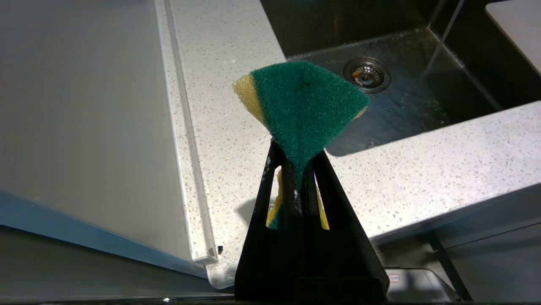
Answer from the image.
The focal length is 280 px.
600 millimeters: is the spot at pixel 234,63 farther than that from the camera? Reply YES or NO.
NO
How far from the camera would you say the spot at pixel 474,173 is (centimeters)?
26.7 centimeters or so.
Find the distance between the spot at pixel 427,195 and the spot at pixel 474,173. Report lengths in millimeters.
Around 56 millimeters.
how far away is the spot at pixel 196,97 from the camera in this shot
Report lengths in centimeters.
Approximately 28.1 centimeters.
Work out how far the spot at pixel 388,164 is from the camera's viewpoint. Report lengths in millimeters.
I'd say 269 millimeters.
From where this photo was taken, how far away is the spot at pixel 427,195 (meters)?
It's roughly 0.258 meters from the lens.
